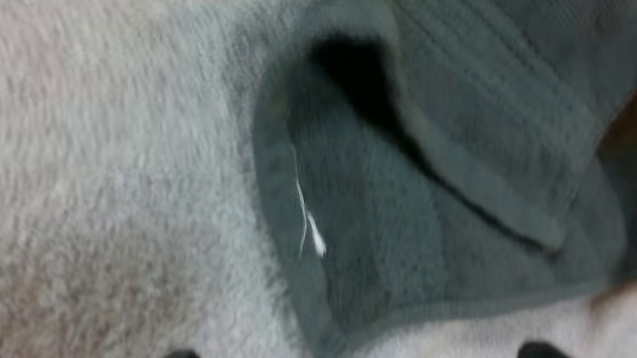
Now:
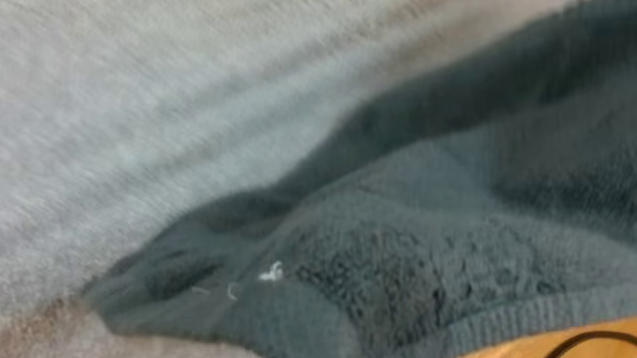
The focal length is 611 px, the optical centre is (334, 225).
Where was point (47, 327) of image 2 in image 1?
out of view
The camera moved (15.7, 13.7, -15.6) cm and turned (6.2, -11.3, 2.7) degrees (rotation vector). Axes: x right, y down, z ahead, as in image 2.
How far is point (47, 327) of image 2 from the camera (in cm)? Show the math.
Same point in image 1: out of view, so can't triangulate
Depth by eye ≈ 32.5 cm
